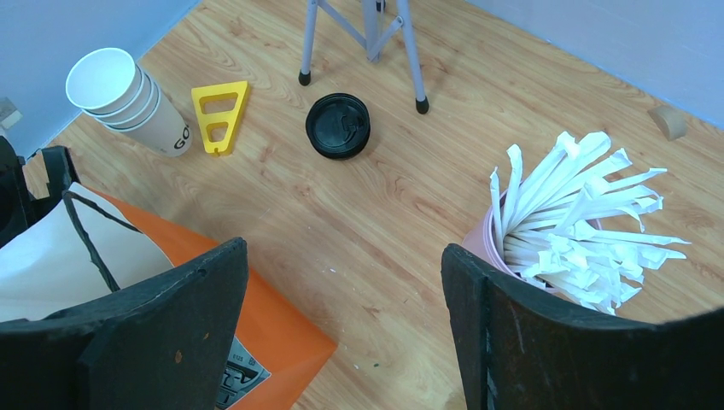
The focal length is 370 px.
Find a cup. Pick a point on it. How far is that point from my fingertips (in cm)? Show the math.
Where the fingertips would meet: pixel (343, 247), depth ≈ 14.9 cm
Cup: pixel (104, 76), depth ≈ 44.1 cm
Forward = object depth − fingertip depth = 44.1 − 14.9 = 29.2 cm
Right of the fingertips ≈ -30.3 cm
Down from the fingertips ≈ -17.2 cm
Straight-line distance = √(forward² + right² + down²) = √(29.2² + (-30.3)² + (-17.2)²) = 45.5 cm
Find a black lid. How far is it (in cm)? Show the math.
Pixel: (338, 119)
Opposite edges: (338, 93), (338, 158)
Apparent span = 158 − 93 = 65 px
Physical span ≈ 9.7 cm
Depth = focal length × physical span / apparent span = 370 × 9.7 / 65 = 55.2 cm
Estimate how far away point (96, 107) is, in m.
0.43
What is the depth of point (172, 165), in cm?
57.9
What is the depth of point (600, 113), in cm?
53.8
